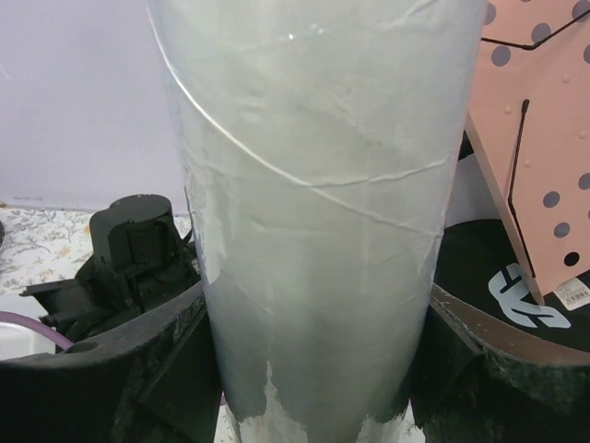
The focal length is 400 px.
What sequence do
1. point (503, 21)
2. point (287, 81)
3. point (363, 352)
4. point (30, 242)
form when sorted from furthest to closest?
point (30, 242) → point (503, 21) → point (363, 352) → point (287, 81)

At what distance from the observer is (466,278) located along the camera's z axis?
0.501 m

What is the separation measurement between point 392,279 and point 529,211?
428 millimetres

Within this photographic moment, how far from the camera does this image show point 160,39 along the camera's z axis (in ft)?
0.220

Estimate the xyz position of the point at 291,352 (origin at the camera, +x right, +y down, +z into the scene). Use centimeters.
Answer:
(-0.1, 2.8, 8.4)

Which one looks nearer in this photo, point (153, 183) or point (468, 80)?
point (468, 80)

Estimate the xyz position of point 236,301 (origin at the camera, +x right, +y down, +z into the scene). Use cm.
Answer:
(-1.2, 1.7, 8.4)

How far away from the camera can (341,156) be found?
64 millimetres

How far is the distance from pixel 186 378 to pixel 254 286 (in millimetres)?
35

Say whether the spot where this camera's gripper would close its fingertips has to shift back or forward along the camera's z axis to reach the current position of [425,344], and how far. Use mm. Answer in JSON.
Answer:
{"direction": "back", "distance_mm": 46}

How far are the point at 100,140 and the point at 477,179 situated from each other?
0.593 m

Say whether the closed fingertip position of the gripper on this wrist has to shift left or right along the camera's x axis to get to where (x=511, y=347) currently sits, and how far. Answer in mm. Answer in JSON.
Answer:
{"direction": "right", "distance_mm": 33}

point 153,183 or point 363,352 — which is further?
point 153,183

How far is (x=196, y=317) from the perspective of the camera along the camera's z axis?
0.104 meters

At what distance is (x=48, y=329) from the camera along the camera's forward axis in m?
0.332

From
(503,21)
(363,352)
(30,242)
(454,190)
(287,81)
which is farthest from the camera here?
(30,242)

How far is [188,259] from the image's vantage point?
422 millimetres

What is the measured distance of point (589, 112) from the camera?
0.404m

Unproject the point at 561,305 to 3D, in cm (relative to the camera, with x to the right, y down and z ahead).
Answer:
(31.9, 10.0, 45.5)

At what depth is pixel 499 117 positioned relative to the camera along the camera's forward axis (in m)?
0.398

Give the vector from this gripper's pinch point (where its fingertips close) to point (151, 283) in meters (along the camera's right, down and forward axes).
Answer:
(-0.147, 0.041, 0.248)

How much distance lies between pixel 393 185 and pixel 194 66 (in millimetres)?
38

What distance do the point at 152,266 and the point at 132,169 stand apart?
1.166 feet

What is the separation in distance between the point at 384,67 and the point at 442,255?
1.695 ft

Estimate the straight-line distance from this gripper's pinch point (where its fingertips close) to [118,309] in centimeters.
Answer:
30.1

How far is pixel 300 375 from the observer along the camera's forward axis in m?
0.087

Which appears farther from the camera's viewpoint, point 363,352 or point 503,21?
point 503,21
